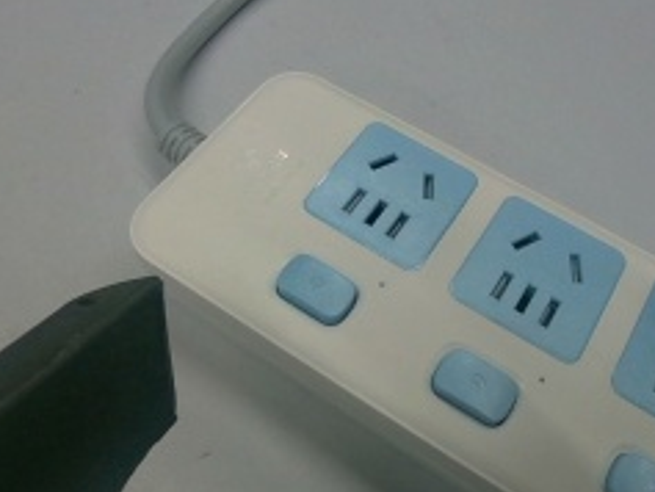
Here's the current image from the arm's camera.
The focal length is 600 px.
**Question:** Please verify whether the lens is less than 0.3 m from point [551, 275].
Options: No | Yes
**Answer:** Yes

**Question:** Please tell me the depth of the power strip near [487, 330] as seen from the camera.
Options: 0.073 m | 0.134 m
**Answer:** 0.134 m

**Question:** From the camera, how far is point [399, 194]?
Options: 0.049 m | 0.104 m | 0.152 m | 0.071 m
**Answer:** 0.152 m

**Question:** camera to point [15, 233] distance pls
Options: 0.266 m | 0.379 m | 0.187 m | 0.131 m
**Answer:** 0.187 m

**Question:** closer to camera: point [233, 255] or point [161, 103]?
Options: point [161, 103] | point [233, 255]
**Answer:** point [233, 255]

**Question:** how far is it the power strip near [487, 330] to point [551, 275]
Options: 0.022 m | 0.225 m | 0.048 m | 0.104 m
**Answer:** 0.022 m

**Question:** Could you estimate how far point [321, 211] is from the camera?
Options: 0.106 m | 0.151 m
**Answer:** 0.151 m

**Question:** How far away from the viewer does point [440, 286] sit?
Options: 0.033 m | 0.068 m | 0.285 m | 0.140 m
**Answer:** 0.140 m

